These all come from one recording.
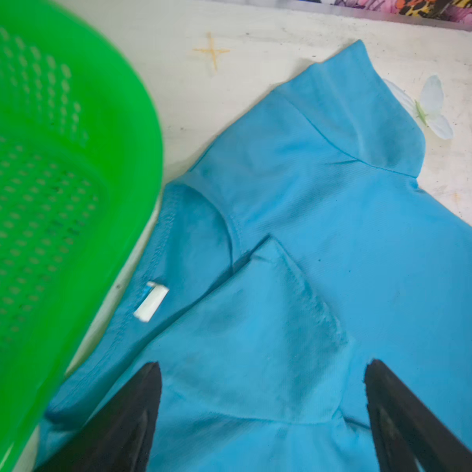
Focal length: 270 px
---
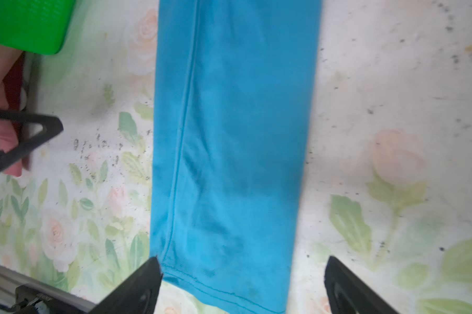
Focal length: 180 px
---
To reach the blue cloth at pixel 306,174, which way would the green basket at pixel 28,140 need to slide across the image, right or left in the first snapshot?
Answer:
right
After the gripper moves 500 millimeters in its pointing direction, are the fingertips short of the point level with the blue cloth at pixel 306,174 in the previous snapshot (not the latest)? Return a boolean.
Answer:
false
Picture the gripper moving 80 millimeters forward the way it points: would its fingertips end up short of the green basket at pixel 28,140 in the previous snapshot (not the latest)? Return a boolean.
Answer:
true
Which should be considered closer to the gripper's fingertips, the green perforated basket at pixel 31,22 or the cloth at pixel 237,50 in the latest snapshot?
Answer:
the cloth
